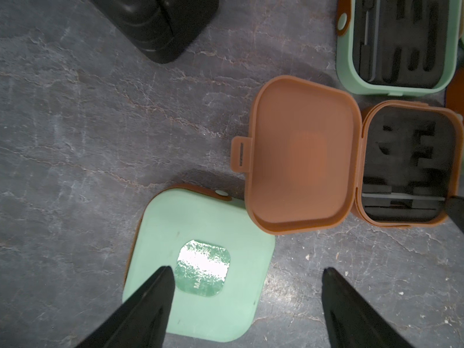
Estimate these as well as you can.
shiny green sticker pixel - (202, 268)
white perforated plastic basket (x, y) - Not found
